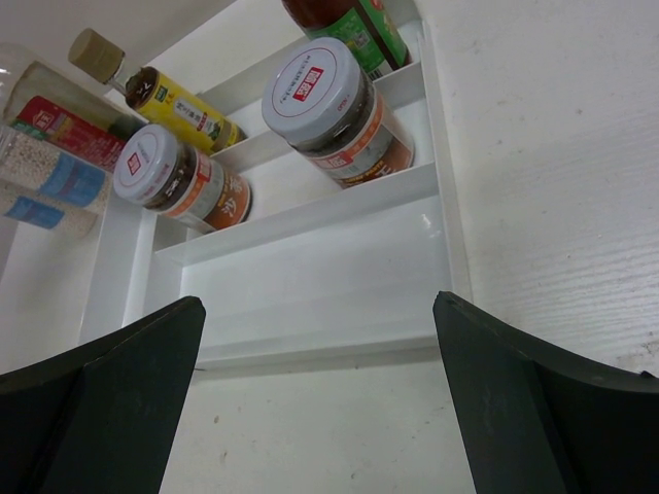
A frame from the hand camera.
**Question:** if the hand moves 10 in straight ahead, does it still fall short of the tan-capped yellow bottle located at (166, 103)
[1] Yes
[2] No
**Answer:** 2

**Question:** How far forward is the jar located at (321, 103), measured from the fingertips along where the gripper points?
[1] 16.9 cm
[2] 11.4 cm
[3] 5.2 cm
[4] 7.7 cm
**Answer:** 2

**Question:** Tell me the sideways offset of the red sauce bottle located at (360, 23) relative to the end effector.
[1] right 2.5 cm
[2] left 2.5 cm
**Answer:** 1

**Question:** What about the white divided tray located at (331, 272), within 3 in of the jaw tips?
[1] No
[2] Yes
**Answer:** 1

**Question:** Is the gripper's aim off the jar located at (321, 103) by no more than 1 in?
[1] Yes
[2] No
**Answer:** 1

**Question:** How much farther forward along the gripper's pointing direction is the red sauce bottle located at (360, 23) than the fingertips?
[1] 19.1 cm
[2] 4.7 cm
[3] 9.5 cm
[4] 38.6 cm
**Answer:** 1

